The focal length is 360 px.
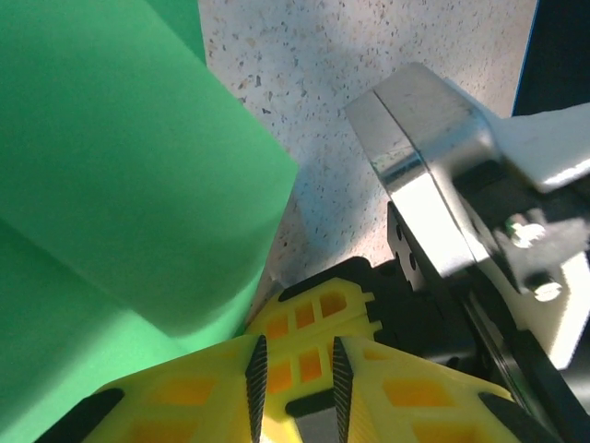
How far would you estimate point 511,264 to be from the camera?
0.251ft

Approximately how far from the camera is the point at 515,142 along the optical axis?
6.8 cm

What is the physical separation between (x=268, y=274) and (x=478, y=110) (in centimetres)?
9.9

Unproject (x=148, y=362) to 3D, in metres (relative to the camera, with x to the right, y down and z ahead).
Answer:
(-0.044, 0.042, 0.107)

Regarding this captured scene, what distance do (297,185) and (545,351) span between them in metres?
0.097

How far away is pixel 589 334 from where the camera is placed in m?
0.105

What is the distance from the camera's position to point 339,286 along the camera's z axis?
0.132 m

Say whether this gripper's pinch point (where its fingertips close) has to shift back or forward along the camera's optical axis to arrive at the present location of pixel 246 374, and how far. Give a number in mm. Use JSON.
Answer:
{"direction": "back", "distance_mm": 25}

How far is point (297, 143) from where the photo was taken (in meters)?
0.137

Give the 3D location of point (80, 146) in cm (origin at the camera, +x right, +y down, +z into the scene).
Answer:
(-4.5, -1.6, 7.5)

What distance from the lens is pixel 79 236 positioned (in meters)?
0.078

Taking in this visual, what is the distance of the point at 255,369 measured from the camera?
0.254 ft

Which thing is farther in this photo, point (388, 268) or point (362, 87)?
point (362, 87)

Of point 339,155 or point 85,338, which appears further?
point 339,155

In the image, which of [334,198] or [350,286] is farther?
[334,198]

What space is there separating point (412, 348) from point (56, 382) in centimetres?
9.4

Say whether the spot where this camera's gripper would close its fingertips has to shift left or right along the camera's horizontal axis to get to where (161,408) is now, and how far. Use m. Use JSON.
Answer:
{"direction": "left", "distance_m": 0.023}

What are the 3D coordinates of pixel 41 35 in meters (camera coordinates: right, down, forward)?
(-0.047, -0.034, 0.066)

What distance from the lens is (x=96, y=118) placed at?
0.252 ft

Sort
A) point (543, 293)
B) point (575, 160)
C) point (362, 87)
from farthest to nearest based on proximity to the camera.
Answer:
point (362, 87)
point (543, 293)
point (575, 160)

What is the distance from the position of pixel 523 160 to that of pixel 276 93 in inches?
3.17

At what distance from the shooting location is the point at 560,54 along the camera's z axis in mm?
481

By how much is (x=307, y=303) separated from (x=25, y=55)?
0.351 ft

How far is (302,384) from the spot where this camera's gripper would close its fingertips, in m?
0.025

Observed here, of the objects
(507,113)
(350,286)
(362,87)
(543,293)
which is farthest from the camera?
(507,113)

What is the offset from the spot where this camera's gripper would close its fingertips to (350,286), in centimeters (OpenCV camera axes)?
(1.9, -1.1, 3.6)
